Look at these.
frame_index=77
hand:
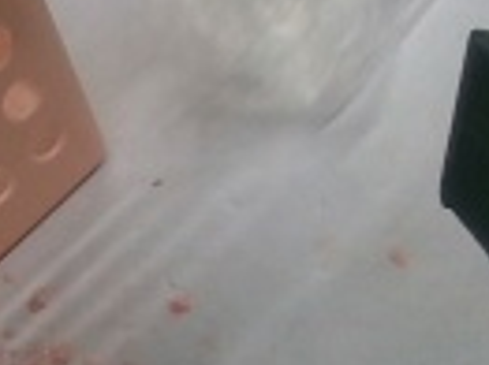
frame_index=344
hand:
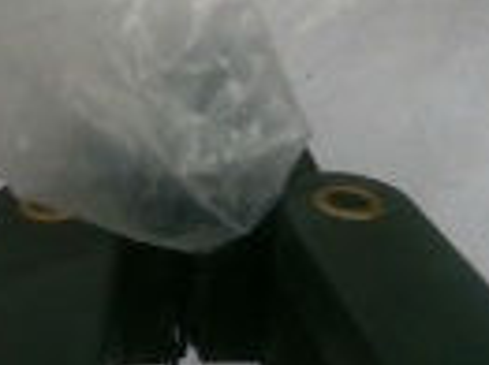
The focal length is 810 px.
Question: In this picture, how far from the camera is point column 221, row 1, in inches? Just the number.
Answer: 3.6

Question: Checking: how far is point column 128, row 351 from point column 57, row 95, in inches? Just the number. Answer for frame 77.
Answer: 2.2

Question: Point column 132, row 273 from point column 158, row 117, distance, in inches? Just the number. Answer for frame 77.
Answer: 1.7

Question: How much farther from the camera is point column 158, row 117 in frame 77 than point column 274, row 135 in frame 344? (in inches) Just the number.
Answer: 4.5

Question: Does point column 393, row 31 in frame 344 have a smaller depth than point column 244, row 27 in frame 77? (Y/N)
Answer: Y.

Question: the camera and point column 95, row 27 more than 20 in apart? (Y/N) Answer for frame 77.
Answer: N.

